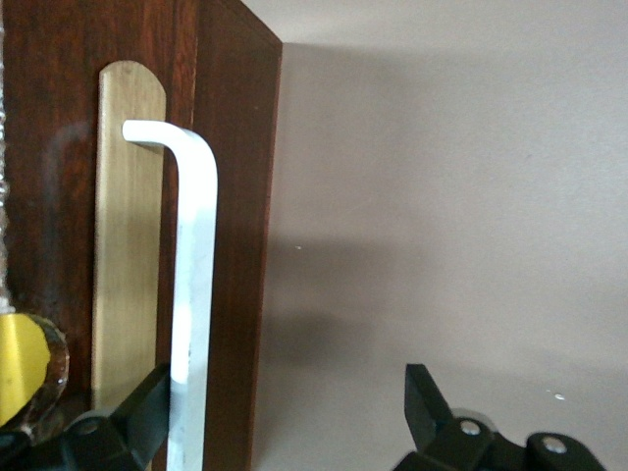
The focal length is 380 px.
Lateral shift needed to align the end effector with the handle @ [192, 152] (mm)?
32 millimetres to the left

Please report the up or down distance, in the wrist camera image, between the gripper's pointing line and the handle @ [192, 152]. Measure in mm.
95 millimetres up

